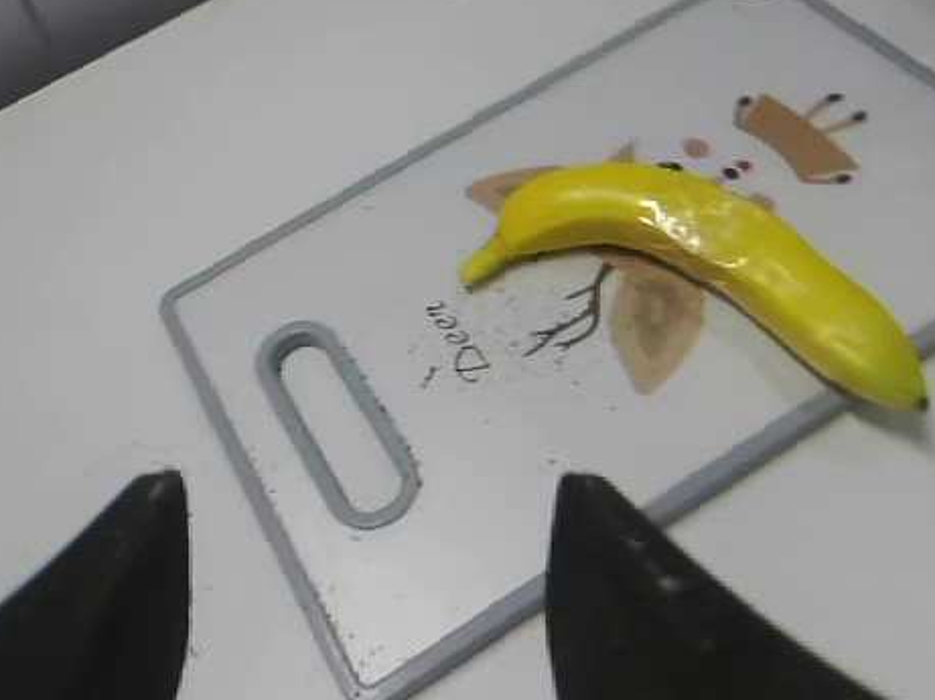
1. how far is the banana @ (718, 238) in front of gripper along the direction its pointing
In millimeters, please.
Roughly 286 millimeters.
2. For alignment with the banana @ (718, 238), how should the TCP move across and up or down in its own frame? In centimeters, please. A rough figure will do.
Shift 15 centimeters right and 5 centimeters down.
